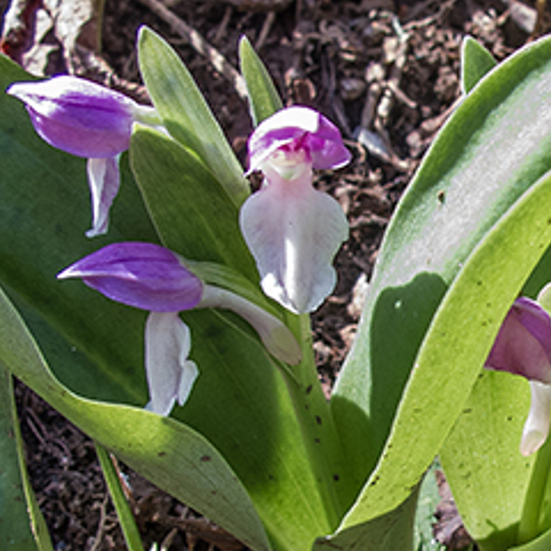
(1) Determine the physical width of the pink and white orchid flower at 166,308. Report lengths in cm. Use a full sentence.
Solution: The width across the pink and white orchid flower at 166,308 works out to 1.9 centimeters.
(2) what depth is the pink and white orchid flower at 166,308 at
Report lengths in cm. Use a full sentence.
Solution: Measured from the camera, the pink and white orchid flower at 166,308 is 20.4 centimeters away.
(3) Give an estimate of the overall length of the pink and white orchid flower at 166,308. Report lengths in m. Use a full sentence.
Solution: A ruler laid along the pink and white orchid flower at 166,308 would read about 0.032 meters.
